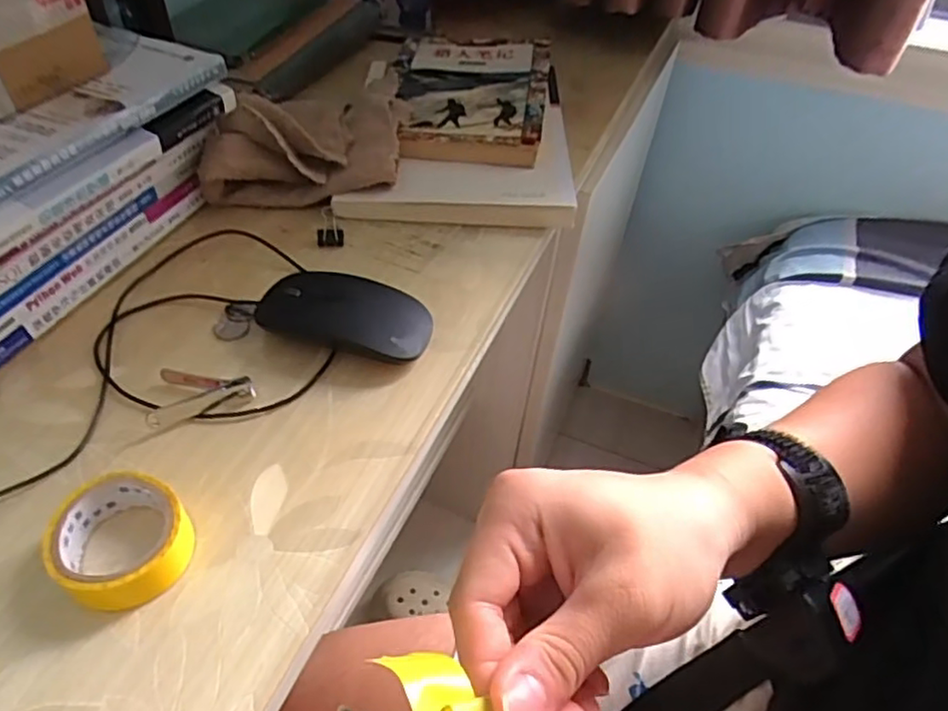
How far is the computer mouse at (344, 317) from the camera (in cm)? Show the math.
Endpoints: (263, 295), (431, 335)
Physical size ≈ 10.8 cm
Size in pixels = √((431 − 263)² + (335 − 295)²) = 173 px
Focal length ≈ 640 px
Depth = focal length × physical size / size in pixels = 640 × 10.8 / 173 = 40.0 cm
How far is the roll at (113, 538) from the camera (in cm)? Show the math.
Endpoints: (42, 542), (195, 542)
Physical size ≈ 7.2 cm
Size in pixels = 195 − 42 = 153 px
Depth = focal length × physical size / size in pixels = 640 × 7.2 / 153 = 30.1 cm
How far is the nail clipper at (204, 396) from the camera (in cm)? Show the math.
Endpoints: (148, 425), (252, 383)
Physical size ≈ 6.6 cm
Size in pixels = √((252 − 148)² + (425 − 383)²) = 112 px
Depth = focal length × physical size / size in pixels = 640 × 6.6 / 112 = 37.7 cm
